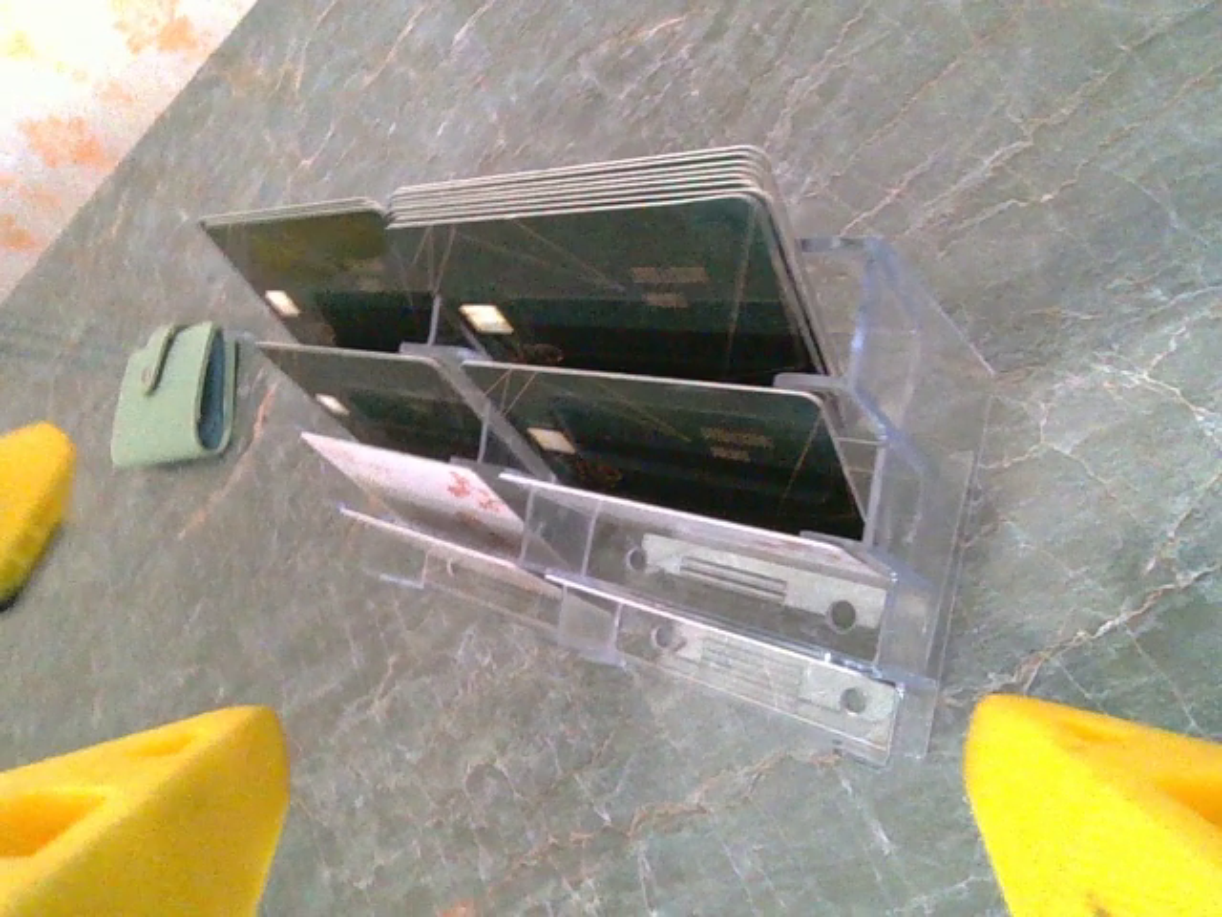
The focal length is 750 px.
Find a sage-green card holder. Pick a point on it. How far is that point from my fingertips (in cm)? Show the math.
Where the fingertips would meet: pixel (621, 733), depth ≈ 9.3 cm
Sage-green card holder: pixel (180, 381), depth ≈ 41.3 cm
Forward = object depth − fingertip depth = 41.3 − 9.3 = 32.0 cm
Right of the fingertips ≈ -24.5 cm
Down from the fingertips ≈ -7.5 cm
Total distance = √(forward² + right² + down²) = √(32.0² + (-24.5)² + (-7.5)²) = 41.0 cm
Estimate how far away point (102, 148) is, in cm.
55.6
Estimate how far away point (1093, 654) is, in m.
0.169
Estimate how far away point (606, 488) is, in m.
0.193
